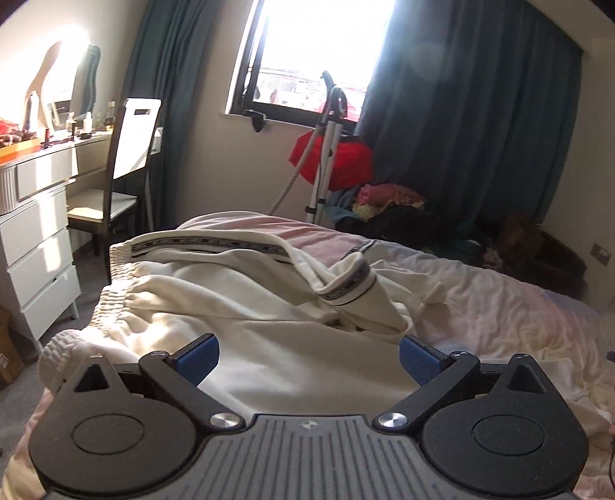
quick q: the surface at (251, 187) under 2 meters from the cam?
yes
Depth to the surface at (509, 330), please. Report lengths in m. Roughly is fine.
around 0.6 meters
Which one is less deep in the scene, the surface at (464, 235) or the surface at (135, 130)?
the surface at (135, 130)
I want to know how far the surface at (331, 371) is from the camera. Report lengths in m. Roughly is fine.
around 0.3 meters
